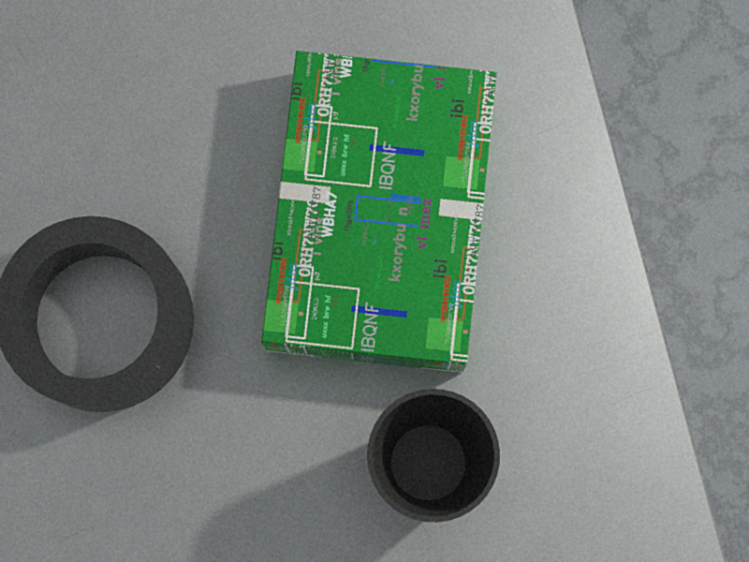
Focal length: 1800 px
The box length?
The overall length of the box works out to 170 millimetres.
Give me the width of the cup, please.
Edge to edge, the cup spans 69 millimetres.
To pick up the box, how wide is it across?
The real-world width of the box is close to 114 millimetres.
Please estimate how far the roll of tape @ 33,284 lies from the cup @ 433,455.
The cup @ 433,455 lies at a distance from the roll of tape @ 33,284 of about 248 millimetres.
